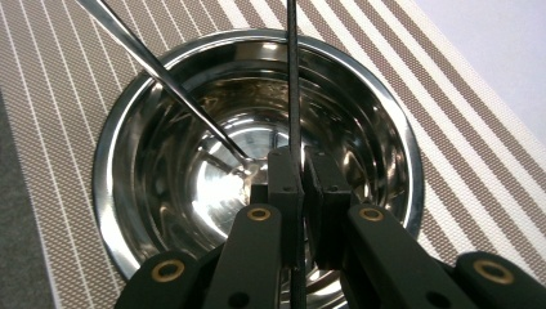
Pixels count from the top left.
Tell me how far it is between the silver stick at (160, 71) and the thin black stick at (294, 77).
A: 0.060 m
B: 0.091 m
A
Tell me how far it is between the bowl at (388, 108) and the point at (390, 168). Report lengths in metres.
0.028 m
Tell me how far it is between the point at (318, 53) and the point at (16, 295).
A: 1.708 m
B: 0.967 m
B
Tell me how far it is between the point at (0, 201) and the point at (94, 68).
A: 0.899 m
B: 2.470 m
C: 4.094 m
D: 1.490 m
A
